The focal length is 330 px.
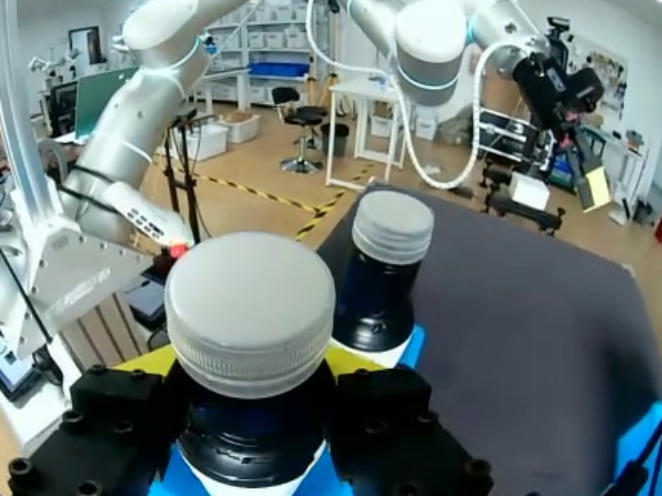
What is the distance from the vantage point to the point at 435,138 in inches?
150.44

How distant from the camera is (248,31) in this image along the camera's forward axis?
372.2 centimetres

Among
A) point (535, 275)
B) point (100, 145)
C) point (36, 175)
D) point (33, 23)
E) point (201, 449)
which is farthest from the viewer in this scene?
point (33, 23)

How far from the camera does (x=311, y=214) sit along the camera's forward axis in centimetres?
200.8

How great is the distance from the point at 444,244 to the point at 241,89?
357.5 centimetres

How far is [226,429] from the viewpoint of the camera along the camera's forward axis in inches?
3.16

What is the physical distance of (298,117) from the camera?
2438 mm

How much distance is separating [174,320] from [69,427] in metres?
0.040

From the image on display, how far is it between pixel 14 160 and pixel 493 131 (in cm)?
384.6

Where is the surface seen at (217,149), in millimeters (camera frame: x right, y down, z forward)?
(-1002, -889, 2699)

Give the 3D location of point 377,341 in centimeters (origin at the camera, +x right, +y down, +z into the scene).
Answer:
(2.7, 5.2, 17.5)

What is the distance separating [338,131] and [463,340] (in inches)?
104.31

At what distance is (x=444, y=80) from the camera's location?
1.324 feet

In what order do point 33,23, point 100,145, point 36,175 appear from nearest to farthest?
point 36,175 < point 100,145 < point 33,23

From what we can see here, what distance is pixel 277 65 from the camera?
376.7 cm

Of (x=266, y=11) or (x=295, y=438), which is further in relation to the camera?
(x=266, y=11)

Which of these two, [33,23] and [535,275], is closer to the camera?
[535,275]

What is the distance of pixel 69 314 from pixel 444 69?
2.057 feet

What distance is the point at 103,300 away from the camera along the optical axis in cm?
42.5

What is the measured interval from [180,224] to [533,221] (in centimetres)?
245.7

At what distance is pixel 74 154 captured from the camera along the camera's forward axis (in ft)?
2.430

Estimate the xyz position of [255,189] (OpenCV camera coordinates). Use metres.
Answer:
(-0.522, -0.410, 2.211)

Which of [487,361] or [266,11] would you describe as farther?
[266,11]
